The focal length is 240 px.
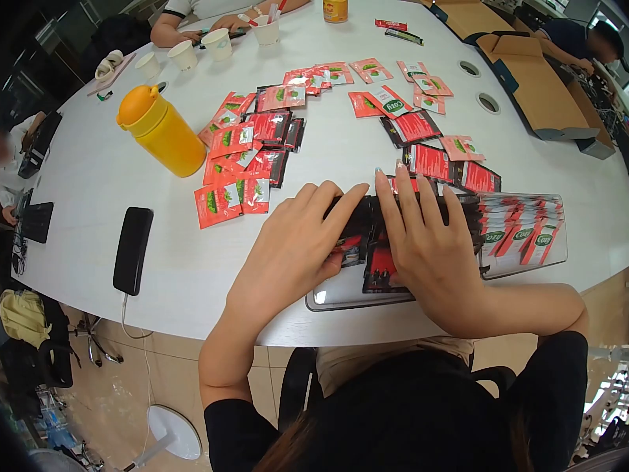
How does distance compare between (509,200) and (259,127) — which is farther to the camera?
(259,127)

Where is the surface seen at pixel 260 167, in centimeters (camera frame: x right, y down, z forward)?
(-8.1, -10.2, 34.4)

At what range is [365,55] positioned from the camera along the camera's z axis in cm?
40.1

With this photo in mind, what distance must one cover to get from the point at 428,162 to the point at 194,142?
36.5 cm

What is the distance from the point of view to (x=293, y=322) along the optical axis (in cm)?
30.1

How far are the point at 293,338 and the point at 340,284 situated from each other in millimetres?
97

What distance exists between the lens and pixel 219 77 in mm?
421

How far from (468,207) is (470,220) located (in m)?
0.01

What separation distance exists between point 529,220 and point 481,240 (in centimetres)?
12.2

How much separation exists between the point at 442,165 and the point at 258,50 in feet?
1.59

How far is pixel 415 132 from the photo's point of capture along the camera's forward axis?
0.34 meters

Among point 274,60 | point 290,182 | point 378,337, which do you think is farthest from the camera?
point 274,60

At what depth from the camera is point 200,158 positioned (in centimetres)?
34.8

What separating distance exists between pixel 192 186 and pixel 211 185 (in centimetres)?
4.2

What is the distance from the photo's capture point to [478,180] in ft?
1.05

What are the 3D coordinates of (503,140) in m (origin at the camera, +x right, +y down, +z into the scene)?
(0.370, -0.189, 0.338)

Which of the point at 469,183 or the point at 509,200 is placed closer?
the point at 509,200

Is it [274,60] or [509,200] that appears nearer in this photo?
[509,200]

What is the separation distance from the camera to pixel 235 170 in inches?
13.55

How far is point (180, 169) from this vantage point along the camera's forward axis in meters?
0.31

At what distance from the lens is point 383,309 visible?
301 mm

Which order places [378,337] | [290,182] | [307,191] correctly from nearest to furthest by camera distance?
1. [307,191]
2. [378,337]
3. [290,182]

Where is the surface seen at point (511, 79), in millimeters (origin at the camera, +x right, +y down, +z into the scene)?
(451, -364, 323)
